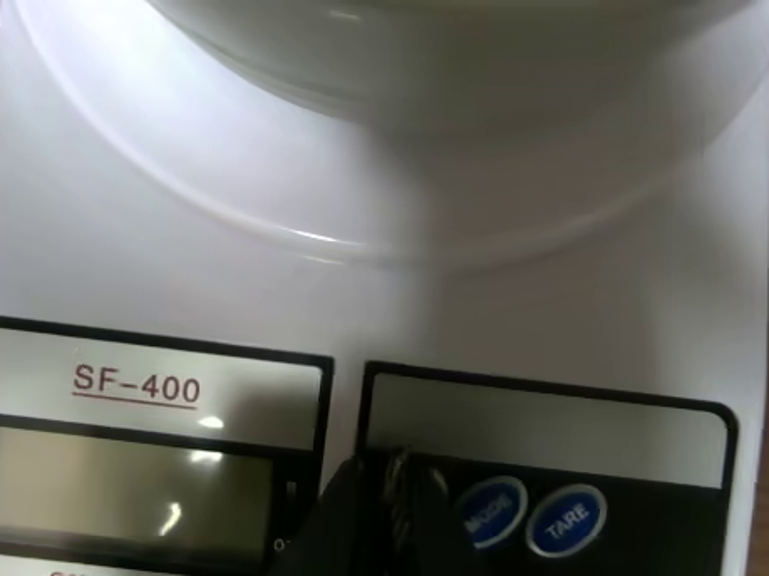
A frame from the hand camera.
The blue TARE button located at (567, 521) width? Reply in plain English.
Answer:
The width across the blue TARE button located at (567, 521) works out to 1.6 cm.
